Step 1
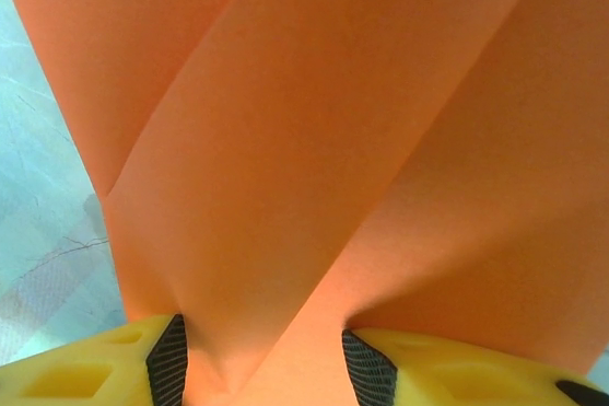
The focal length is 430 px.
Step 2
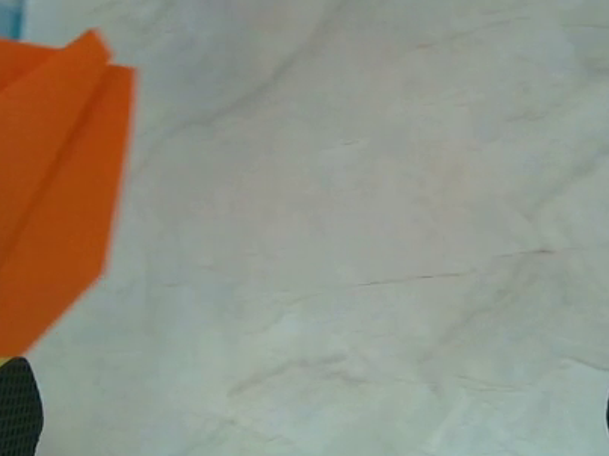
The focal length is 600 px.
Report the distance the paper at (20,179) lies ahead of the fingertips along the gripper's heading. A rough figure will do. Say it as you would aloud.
fifteen centimetres
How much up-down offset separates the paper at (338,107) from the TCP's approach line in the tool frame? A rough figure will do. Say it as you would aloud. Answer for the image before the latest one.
six centimetres up
